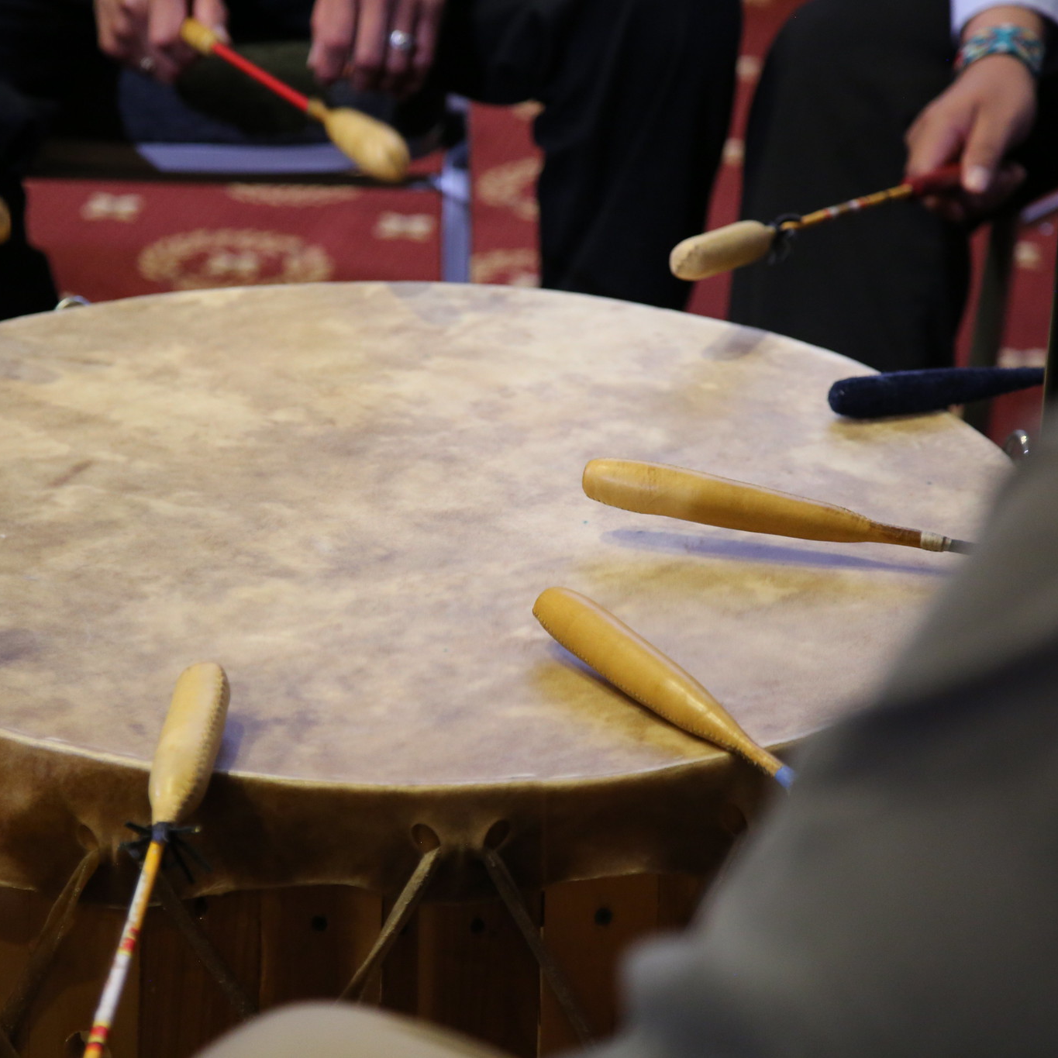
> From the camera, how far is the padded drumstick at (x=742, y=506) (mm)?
1355 millimeters
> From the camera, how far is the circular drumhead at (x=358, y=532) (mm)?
1395 millimeters
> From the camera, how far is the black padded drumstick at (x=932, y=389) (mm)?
1537 millimeters
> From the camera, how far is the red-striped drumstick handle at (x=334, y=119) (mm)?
2002 millimeters
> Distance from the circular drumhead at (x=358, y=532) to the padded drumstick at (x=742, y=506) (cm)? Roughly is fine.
22 centimeters
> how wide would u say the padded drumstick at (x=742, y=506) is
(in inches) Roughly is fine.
1 inch
